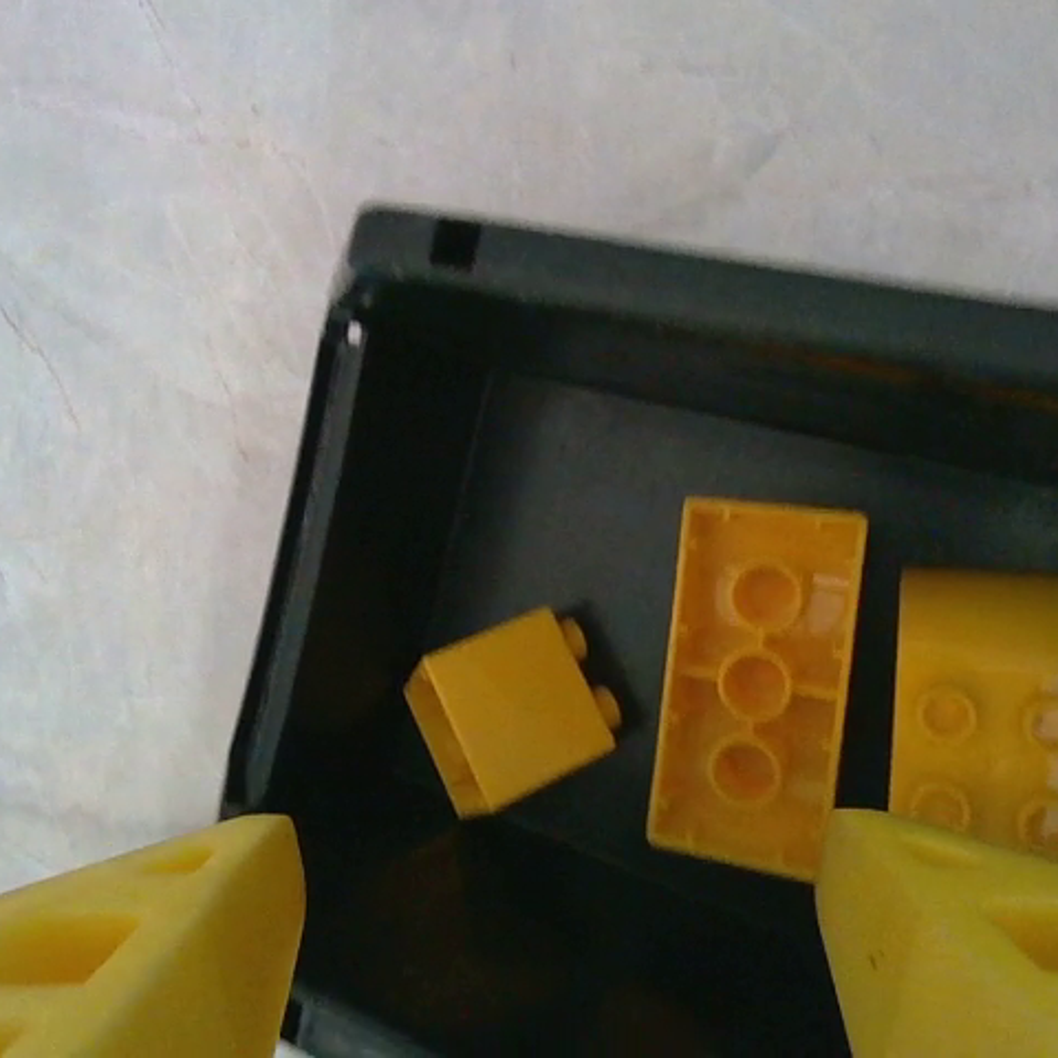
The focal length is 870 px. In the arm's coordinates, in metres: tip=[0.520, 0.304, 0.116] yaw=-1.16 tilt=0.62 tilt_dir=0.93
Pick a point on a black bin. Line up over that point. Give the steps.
Black bin: at (322, 508)
Going straight down, the gripper lands at: (684, 748)
Error right in the picture ≈ -0.065 m
Error up in the picture ≈ 0.046 m
Picture right, in the arm's axes = (cos(yaw), sin(yaw)) = (cos(-1.16), sin(-1.16)) = (0.399, -0.917)
Picture up, in the arm's axes = (-sin(yaw), cos(yaw)) = (0.917, 0.399)
Move = error right × picture right + error up × picture up = -0.065 × (0.399, -0.917) + 0.046 × (0.917, 0.399) = (0.016, 0.078) m
Goal = tip + move = (0.520, 0.304) + (0.016, 0.078) = (0.536, 0.382) m
Distance to move = √(0.016² + 0.078²) = 0.080 m
Lined up to begin with (within 0.02 m)? 0.080 ≥ 0.02, so no
